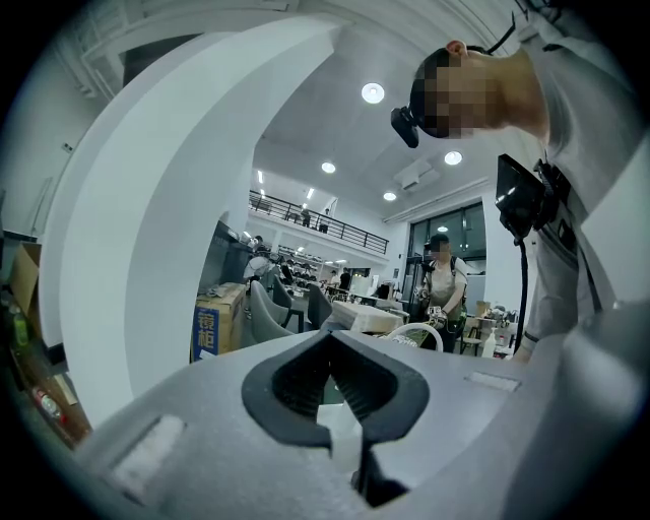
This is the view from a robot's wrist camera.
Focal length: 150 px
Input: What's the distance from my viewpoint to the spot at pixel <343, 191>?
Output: 651.4 cm
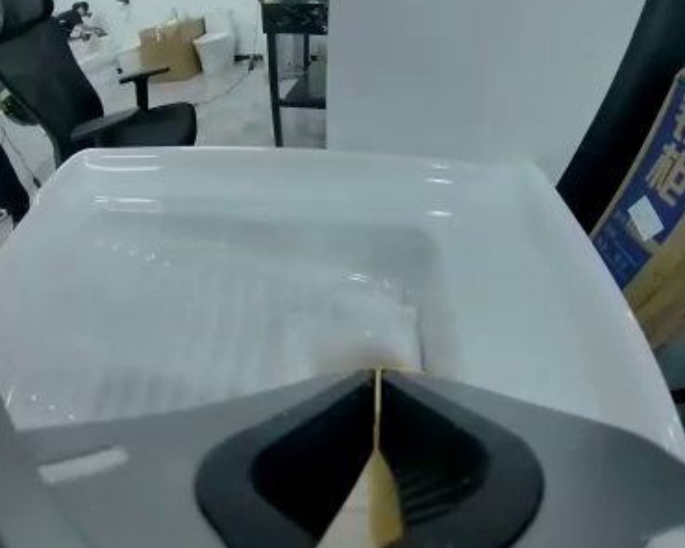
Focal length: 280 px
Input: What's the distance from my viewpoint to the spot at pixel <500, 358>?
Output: 14.7 cm
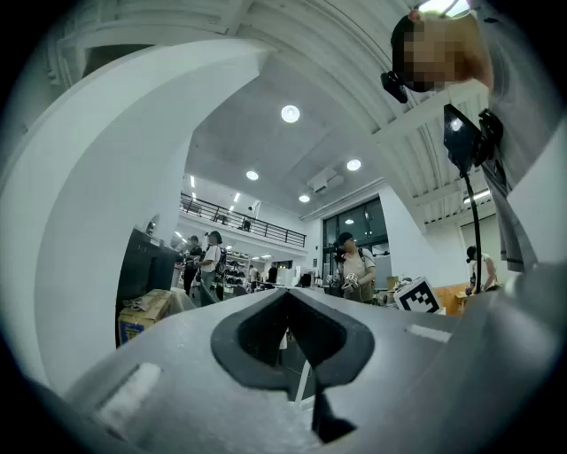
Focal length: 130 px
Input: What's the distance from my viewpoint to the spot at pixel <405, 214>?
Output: 370.5 cm
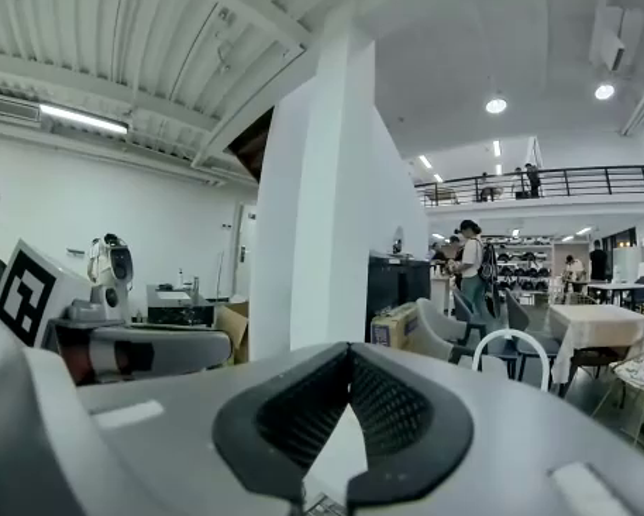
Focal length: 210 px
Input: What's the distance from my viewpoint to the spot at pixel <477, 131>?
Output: 463.0 cm
